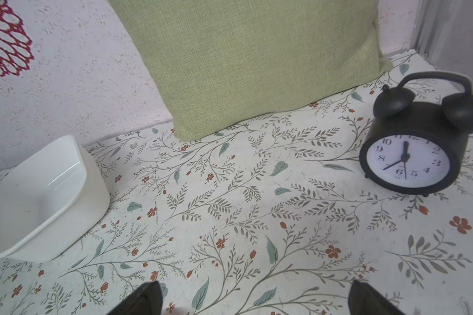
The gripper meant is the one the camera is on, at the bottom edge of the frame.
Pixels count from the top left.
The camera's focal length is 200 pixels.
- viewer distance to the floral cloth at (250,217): 28.2 cm
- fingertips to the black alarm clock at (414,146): 20.3 cm
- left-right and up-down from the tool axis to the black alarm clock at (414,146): Right: 15.4 cm, up: 2.5 cm
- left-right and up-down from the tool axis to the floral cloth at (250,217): Left: 0.8 cm, down: 8.3 cm
